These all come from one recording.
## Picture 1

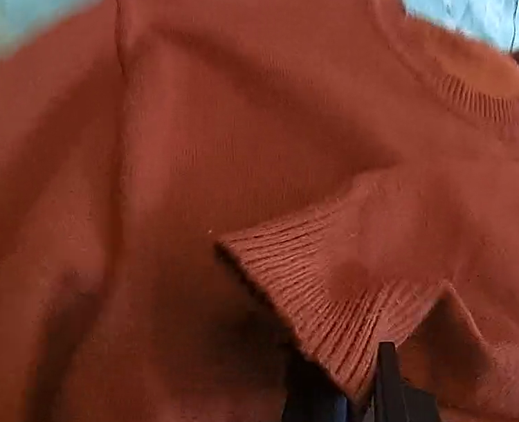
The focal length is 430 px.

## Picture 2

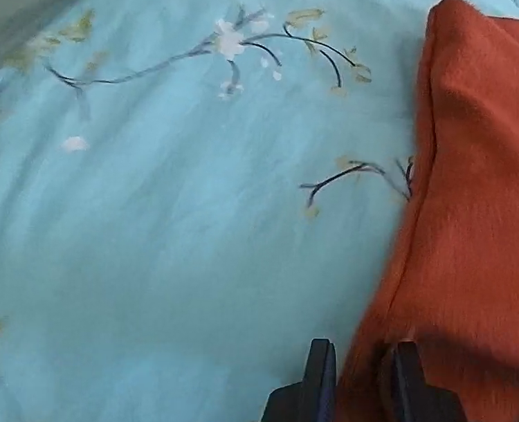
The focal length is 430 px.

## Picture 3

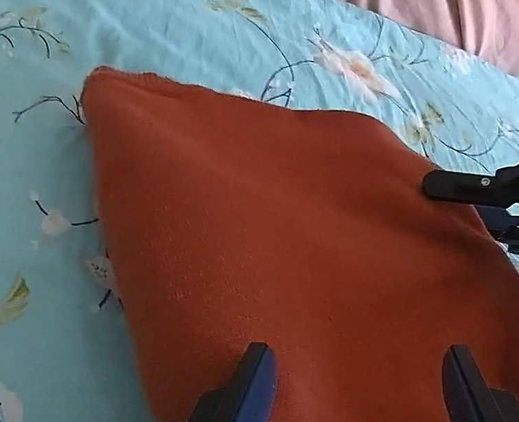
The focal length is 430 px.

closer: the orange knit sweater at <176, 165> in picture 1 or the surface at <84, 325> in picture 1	surface at <84, 325> in picture 1
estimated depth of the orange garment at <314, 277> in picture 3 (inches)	7.7
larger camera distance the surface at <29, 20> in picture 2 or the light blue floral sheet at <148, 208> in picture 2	surface at <29, 20> in picture 2
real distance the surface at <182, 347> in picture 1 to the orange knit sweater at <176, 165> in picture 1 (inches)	2.5
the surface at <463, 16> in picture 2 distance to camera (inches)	8.0
